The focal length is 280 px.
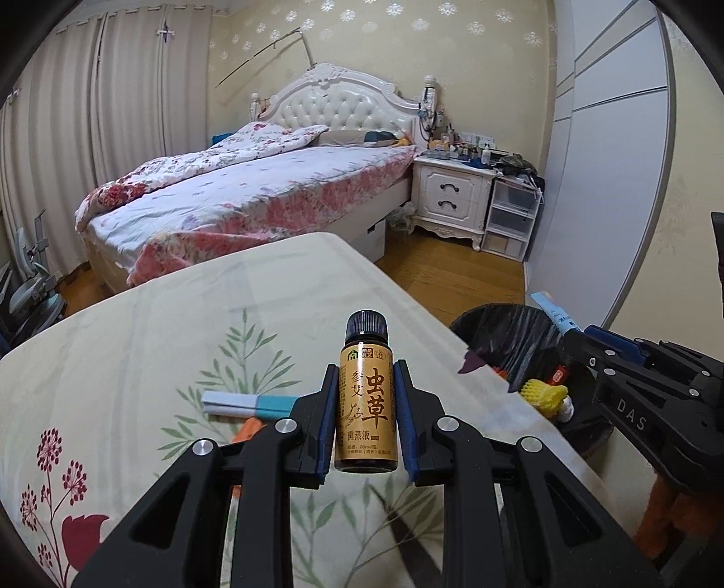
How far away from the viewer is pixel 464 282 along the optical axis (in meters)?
1.478

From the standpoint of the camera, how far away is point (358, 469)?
0.291 feet

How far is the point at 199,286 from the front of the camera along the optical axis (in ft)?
1.020

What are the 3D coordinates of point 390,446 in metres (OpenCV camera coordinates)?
(0.009, 0.050, 0.089)

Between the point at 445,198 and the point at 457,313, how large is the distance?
0.848m

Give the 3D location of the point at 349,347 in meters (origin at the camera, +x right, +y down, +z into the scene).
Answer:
(-0.007, 0.018, 0.115)

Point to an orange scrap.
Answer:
(247, 430)

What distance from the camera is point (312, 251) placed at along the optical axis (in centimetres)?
37.7

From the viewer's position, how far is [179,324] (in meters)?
0.253

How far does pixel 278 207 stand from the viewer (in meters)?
0.761

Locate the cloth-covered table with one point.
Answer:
(136, 326)

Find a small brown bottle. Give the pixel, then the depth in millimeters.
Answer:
(365, 398), 97 millimeters

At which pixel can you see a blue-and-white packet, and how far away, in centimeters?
(247, 404), 17.8 centimeters

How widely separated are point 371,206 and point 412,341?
1204 millimetres

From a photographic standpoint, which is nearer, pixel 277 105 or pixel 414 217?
pixel 414 217

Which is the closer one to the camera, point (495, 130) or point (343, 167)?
point (343, 167)

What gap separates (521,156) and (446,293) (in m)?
1.292

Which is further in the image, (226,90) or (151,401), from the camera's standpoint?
(226,90)

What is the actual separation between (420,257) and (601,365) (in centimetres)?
162.0

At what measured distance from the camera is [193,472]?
0.050 metres

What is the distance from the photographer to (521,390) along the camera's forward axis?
34.7cm
